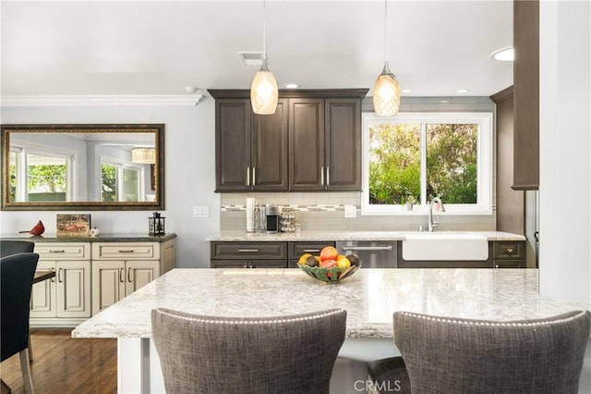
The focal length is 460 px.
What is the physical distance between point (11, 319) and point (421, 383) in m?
2.31

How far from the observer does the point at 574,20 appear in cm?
171

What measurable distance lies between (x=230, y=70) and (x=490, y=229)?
3.08 meters

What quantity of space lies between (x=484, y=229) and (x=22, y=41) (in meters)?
4.35

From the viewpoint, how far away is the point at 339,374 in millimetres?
1737

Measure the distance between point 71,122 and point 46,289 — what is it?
1708 mm

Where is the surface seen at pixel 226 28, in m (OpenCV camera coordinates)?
(-0.42, -1.02, 2.79)

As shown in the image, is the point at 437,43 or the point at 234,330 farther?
the point at 437,43

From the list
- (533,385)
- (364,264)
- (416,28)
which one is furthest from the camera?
(364,264)

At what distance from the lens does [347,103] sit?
14.5ft

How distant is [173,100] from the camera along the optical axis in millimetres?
4762

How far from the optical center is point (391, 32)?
286 cm

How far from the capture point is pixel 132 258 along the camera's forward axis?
14.2 feet

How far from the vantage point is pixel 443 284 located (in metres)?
2.01

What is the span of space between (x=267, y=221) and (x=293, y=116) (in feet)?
3.44

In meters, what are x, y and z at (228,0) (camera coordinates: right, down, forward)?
(-0.35, -1.03, 2.43)

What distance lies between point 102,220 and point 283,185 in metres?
1.96

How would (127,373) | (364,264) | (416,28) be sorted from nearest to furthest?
(127,373) → (416,28) → (364,264)

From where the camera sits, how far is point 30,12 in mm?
2562

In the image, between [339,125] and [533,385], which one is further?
[339,125]

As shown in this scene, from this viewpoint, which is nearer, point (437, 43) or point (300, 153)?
point (437, 43)

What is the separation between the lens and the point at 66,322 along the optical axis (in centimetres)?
438

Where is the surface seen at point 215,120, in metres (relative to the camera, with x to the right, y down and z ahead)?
(-0.77, -0.73, 4.45)
